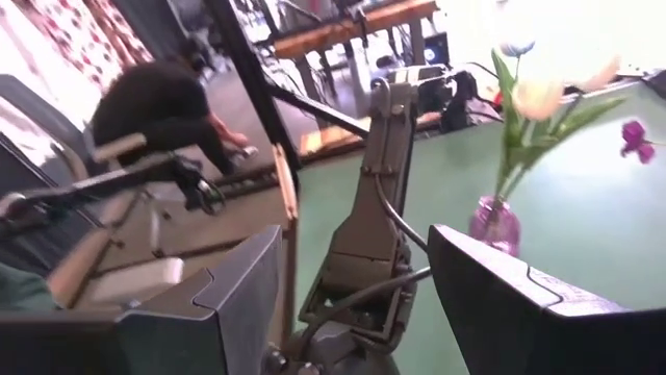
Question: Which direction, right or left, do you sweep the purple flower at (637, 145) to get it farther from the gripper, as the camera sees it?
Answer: right

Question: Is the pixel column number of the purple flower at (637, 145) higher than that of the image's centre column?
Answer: yes

